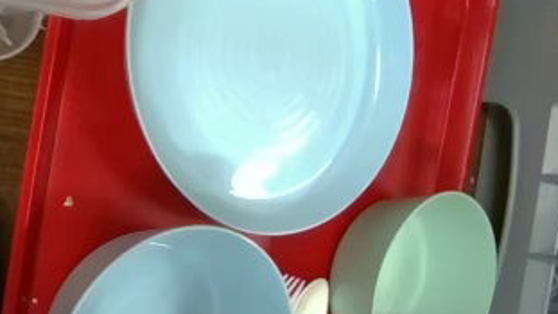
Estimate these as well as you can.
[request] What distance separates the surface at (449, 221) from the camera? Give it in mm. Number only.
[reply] 384
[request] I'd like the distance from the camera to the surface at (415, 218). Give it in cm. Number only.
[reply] 39
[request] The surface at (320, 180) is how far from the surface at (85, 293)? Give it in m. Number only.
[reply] 0.16
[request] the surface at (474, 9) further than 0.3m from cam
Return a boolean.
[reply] true
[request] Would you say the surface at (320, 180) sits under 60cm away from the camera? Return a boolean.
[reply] true
